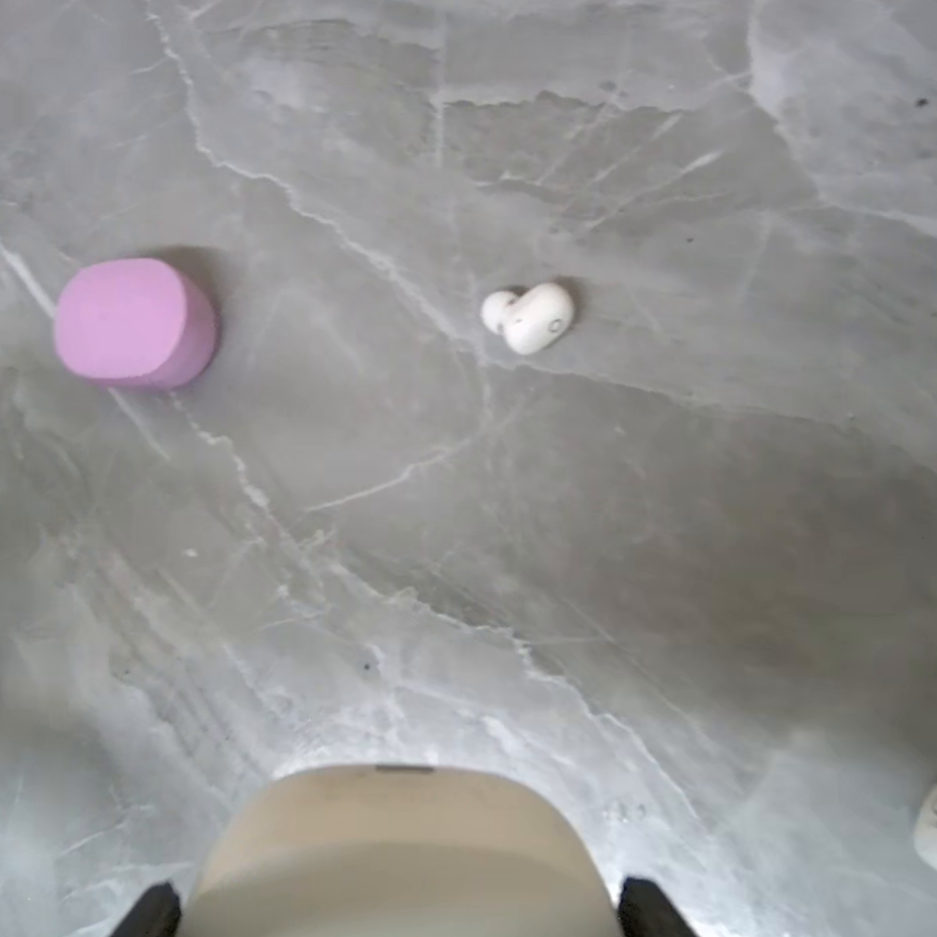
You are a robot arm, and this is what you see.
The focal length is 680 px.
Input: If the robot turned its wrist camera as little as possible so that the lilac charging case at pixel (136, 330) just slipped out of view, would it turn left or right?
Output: right
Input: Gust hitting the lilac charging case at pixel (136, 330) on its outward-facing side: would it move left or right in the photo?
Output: right
